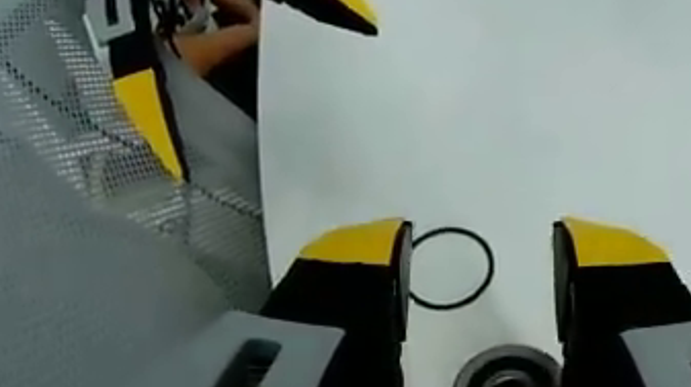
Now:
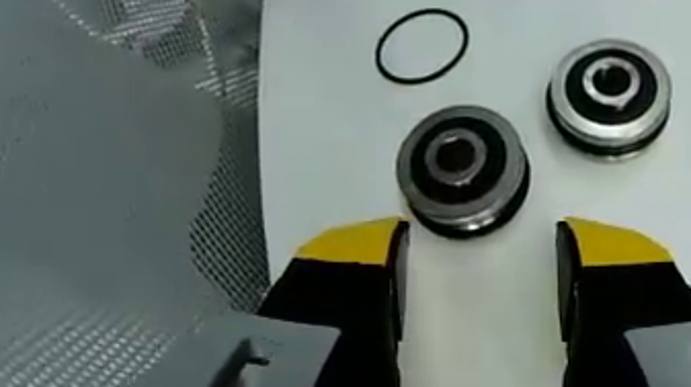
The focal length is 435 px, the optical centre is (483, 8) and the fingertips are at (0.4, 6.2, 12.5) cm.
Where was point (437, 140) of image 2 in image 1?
[490, 380]
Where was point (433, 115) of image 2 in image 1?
[478, 356]
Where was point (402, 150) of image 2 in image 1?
out of view
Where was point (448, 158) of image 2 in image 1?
out of view
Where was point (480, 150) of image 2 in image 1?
[530, 386]
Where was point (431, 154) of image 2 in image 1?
out of view
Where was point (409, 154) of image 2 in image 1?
out of view
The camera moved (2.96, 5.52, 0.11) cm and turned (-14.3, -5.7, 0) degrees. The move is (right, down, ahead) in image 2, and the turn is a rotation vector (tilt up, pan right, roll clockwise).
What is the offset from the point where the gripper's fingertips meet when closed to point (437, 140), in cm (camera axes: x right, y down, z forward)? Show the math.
Same point in image 1: (490, 380)
Lens distortion: large, but it mostly cancels out here
Corrected for the turn = (490, 380) rotated by (14.3, 5.7, 0) degrees = (529, 224)
Shift in x = 529 - 437 = 92 px
Pixels from centre = 529 - 483 = 46 px
Depth = (focal length * move right - pixels from centre * move ahead) / shift = (435 * 2.96 - 46 * 0.11) / 92 = (1287.6 - 5.06) / 92 = 1282.54 / 92 = 13.9 cm
Right of the camera ~ -1.5 cm
Down from the camera ~ 4.4 cm
Offset = (right, down, depth) - fingertips = (-1.5, 4.4, 13.9) - (0.4, 6.2, 12.5) = (-1.9, -1.8, 1.4) cm
Between the fingers? no
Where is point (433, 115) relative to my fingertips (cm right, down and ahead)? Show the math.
Same point in image 1: (478, 356)
Lens distortion: too large to triangulate
Depth ~ 14.6 cm
Right of the camera = (x - centre x) * depth / focal length = (433 - 483) * 14.6 / 435 = -1.7 cm
Down from the camera = (y - centre y) * depth / focal length = (115 - 8) * 14.6 / 435 = 3.6 cm
Offset = (right, down, depth) - fingertips = (-1.7, 3.6, 14.6) - (0.4, 6.2, 12.5) = (-2.1, -2.6, 2.1) cm
Between the fingers? no
